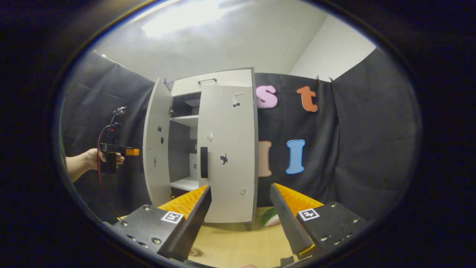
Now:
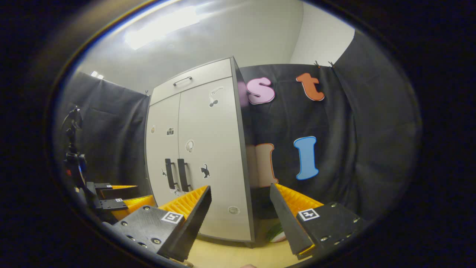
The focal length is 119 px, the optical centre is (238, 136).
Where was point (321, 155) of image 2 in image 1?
[307, 156]
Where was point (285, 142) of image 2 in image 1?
[280, 142]
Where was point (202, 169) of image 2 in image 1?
[221, 157]
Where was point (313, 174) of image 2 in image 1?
[299, 170]
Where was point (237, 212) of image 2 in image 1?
[245, 193]
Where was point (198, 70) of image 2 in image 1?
[222, 74]
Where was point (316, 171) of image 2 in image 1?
[302, 168]
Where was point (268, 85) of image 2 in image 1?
[273, 92]
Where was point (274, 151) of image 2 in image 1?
[270, 148]
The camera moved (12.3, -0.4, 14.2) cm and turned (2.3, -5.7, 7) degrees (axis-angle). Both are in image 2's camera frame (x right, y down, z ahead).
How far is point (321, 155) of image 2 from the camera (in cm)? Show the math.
Match in image 1: (307, 156)
Lens distortion: too large to triangulate
Depth ≈ 65.9 cm
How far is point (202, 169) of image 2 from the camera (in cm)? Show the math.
Match in image 1: (221, 157)
Lens distortion: too large to triangulate
Depth ≈ 40.8 cm
